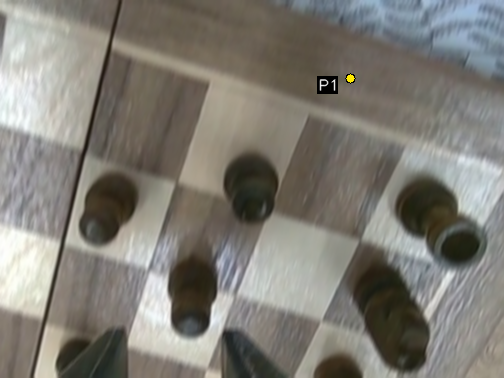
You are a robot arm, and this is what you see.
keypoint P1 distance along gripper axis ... 0.06 metres.
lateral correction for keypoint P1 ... Right.
